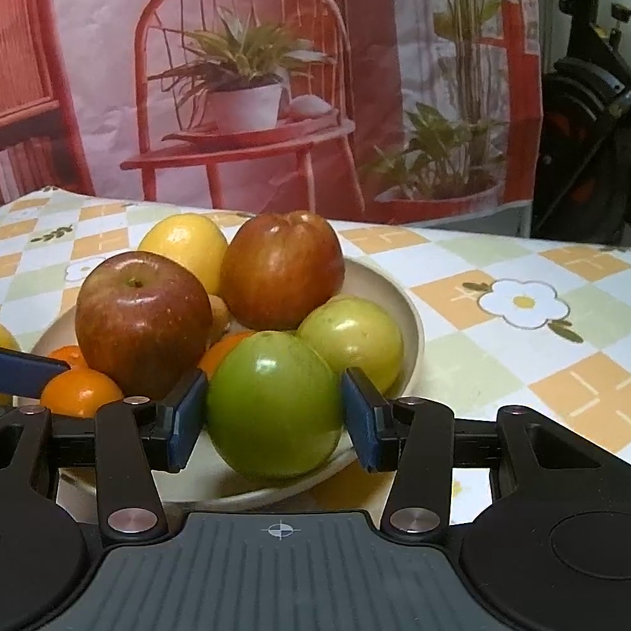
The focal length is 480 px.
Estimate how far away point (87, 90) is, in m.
0.78
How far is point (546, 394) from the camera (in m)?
0.19
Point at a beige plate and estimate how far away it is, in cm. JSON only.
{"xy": [205, 483], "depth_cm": 17.0}
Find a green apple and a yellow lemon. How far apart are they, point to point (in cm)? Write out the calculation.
Green apple: at (273, 396), depth ~ 12.4 cm
Yellow lemon: at (191, 239), depth ~ 26.3 cm
Difference across the image ~ 6.7 cm
Depth difference = 26.3 - 12.4 = 13.9 cm
Straight-line distance = sqrt(difference across the image**2 + depth difference**2) = sqrt(6.7**2 + 13.9**2) = 15.4 cm
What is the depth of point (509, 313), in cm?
25.2
